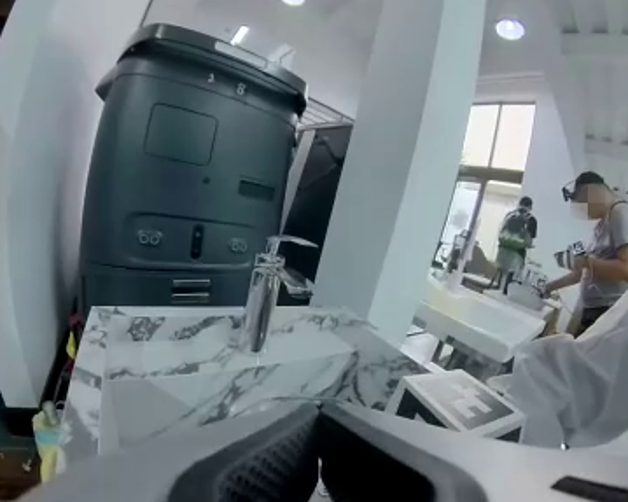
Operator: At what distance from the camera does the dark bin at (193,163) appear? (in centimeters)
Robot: 58.8 centimeters
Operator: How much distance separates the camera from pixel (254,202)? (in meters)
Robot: 0.717 meters
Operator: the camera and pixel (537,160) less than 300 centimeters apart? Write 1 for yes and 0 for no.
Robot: 0
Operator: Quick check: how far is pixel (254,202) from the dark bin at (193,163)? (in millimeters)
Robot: 193 millimeters
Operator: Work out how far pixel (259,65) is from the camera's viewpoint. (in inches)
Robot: 22.0 inches
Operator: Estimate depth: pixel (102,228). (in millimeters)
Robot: 517 millimeters
